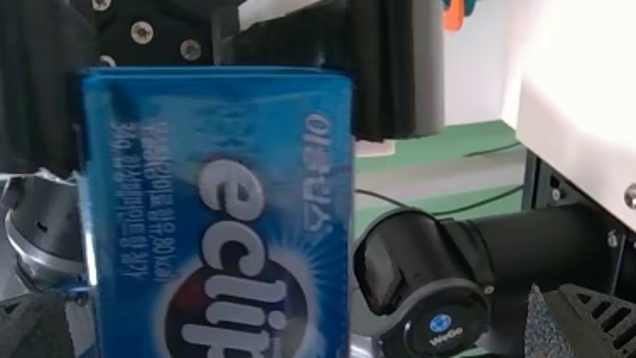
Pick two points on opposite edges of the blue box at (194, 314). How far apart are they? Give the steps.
Physical span ≈ 3.6 cm
Opposite edges: (97, 314), (348, 314)
Span in pixels = 348 - 97 = 251 px
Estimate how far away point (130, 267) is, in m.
0.09
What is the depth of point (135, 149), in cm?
8.2
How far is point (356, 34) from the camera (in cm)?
10.2
